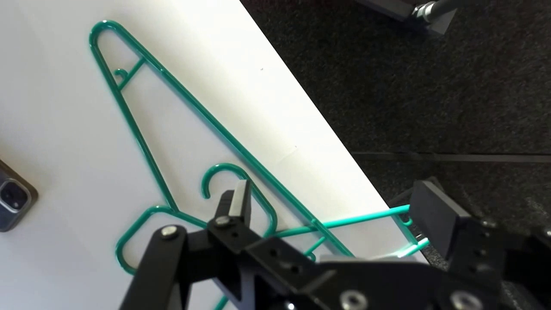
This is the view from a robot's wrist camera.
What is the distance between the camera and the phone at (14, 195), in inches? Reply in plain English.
From the viewpoint of this photo, the phone at (14, 195) is 14.5 in away.
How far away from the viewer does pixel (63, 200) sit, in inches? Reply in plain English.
The camera sees pixel (63, 200) at a depth of 14.8 in.
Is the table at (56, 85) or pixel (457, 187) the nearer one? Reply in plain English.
Of the table at (56, 85) and pixel (457, 187), the shallower in depth is the table at (56, 85).
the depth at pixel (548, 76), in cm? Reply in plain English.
The depth of pixel (548, 76) is 102.6 cm.
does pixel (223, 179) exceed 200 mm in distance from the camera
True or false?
True
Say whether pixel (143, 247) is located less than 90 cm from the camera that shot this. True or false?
True
